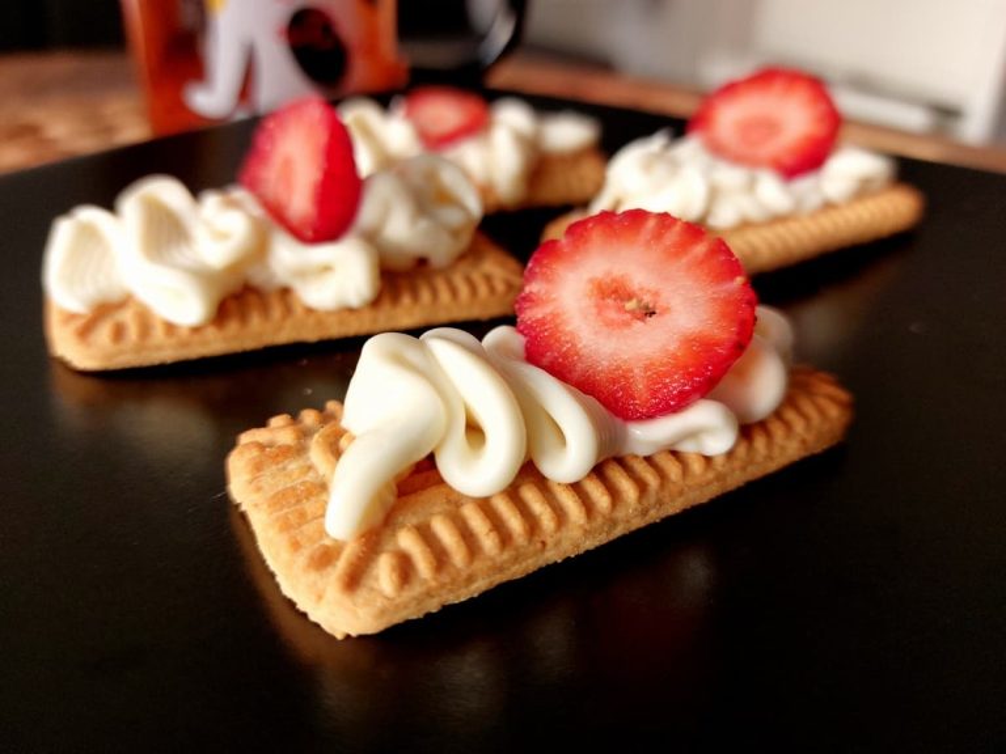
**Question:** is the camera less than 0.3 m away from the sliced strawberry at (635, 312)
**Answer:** yes

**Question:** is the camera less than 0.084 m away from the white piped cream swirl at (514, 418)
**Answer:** no

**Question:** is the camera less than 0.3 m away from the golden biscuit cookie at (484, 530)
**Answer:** yes

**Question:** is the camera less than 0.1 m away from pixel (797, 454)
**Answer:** no

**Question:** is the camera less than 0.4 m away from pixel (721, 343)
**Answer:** yes

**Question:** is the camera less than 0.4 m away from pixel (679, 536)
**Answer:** yes

